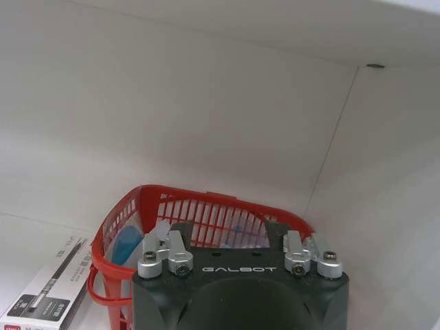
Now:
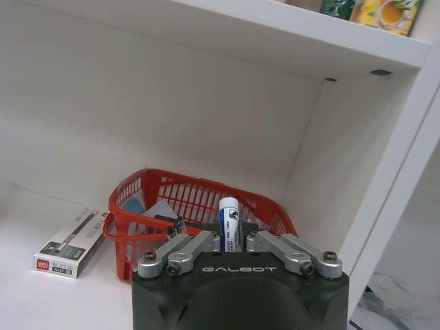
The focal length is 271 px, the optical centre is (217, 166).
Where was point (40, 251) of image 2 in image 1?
[9, 313]
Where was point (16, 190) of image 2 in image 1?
out of view
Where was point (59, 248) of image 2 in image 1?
[34, 304]
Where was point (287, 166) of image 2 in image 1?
[312, 174]
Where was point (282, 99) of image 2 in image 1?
[307, 92]
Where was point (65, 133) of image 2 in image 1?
[38, 145]
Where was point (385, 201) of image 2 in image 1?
out of view
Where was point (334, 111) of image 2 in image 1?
[386, 110]
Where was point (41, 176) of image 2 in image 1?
[15, 197]
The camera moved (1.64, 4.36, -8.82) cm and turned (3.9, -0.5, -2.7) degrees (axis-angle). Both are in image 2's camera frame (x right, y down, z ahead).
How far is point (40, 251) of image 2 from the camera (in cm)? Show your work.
Match in image 1: (9, 313)
Lens distortion: small
Corrected for the turn = (9, 313) rotated by (-3.9, 0.5, 2.7) degrees = (-3, 326)
Shift in y = 326 − 251 = 75 px
Pixels from centre = 326 − 166 = 160 px
Depth = (focal length × move down − pixels from centre × move ahead) / shift = (271 × 4.36 − 160 × (-8.82)) / 75 = (1181.56 − (-1411.2)) / 75 = 2592.76 / 75 = 34.6 cm
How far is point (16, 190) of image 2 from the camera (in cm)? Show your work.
Match in image 1: out of view, so can't triangulate
Depth by eye ≈ 50.1 cm
